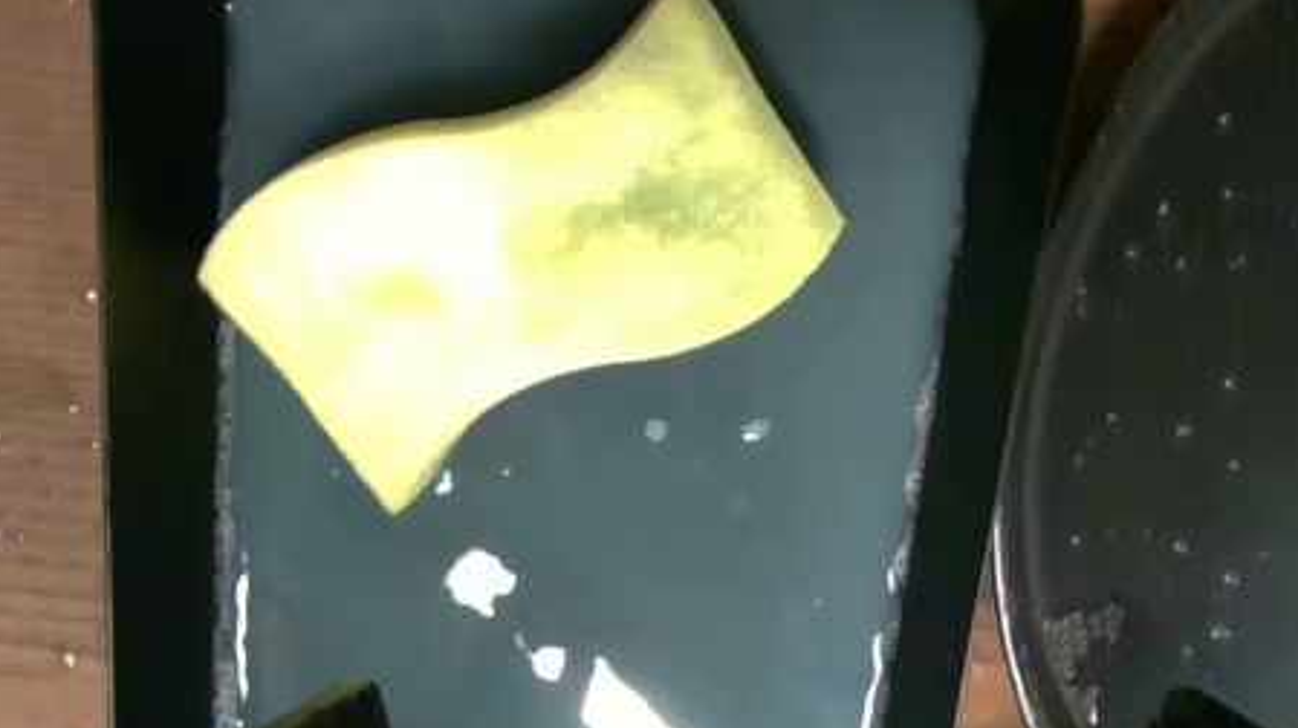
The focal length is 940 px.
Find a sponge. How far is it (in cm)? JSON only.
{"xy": [518, 229], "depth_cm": 19.3}
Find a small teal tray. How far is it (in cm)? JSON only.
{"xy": [966, 316], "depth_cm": 22.9}
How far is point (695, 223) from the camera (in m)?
0.20
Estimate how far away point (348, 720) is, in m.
0.09
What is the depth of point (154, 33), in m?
0.18
